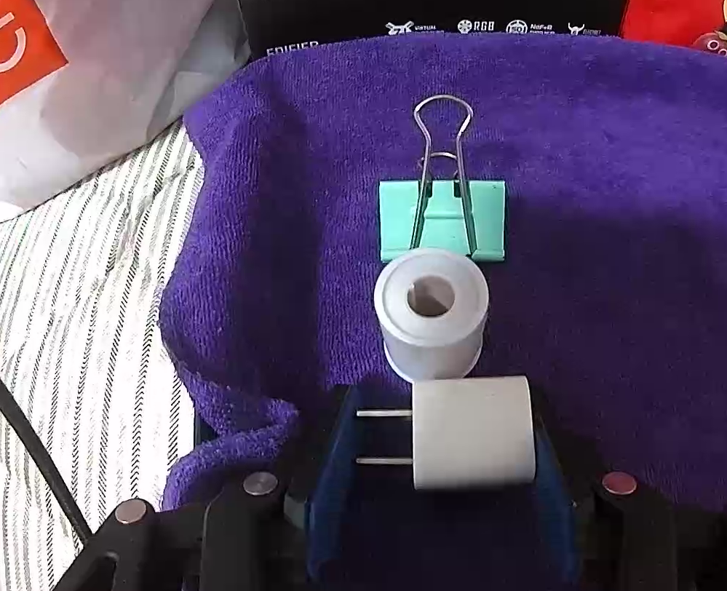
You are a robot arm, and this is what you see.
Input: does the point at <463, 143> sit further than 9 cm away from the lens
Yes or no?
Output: Yes.
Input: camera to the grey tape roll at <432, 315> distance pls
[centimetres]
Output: About 11.3 cm.
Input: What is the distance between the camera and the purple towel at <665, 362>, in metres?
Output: About 0.119 m.
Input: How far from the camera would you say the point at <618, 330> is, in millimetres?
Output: About 127 mm.
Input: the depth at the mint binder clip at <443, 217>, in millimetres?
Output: About 140 mm.
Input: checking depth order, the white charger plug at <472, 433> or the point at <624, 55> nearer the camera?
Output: The white charger plug at <472, 433>.
